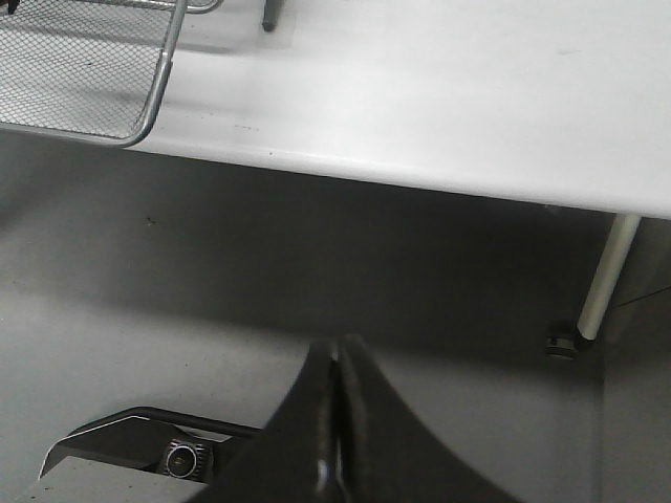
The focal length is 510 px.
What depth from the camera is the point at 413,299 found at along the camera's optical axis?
40.47 inches

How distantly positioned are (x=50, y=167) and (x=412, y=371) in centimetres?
89.3

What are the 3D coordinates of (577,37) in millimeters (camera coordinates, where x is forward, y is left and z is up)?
(412, -189, 162)

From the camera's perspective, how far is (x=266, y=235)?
1.079 m

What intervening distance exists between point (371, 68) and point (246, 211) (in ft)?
2.381

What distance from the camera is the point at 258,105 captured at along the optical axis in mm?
400

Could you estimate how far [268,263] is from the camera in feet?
3.480

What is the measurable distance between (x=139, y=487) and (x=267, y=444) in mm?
787

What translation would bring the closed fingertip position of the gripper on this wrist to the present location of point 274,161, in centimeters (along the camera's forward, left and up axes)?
(26.9, 5.0, 9.1)

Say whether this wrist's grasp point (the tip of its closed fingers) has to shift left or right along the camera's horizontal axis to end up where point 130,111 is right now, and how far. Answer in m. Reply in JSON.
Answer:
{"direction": "left", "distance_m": 0.162}

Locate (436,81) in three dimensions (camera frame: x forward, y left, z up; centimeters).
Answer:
(40.4, -7.6, 12.5)

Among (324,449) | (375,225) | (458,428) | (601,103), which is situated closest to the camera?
(324,449)

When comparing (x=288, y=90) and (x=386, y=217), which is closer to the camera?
(x=288, y=90)

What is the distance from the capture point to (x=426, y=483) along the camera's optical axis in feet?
0.206

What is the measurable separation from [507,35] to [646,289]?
1.820ft

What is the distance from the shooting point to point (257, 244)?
1.073 meters

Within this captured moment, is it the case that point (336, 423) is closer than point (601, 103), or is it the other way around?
point (336, 423)

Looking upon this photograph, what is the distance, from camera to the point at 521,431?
947mm

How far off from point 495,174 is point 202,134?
0.221m

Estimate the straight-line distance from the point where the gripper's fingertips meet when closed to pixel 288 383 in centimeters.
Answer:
91.2

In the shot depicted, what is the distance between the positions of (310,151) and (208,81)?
10.4cm

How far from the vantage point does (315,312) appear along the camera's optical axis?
102.8 cm

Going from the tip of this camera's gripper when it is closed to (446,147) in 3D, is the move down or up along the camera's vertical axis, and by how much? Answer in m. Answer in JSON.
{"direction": "up", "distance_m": 0.102}

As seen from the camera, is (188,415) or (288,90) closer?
(288,90)

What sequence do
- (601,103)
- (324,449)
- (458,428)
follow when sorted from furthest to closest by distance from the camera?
1. (458,428)
2. (601,103)
3. (324,449)

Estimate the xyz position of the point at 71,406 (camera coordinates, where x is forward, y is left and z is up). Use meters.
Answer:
(0.987, 0.510, -0.315)

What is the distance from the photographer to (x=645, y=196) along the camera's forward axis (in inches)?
14.57
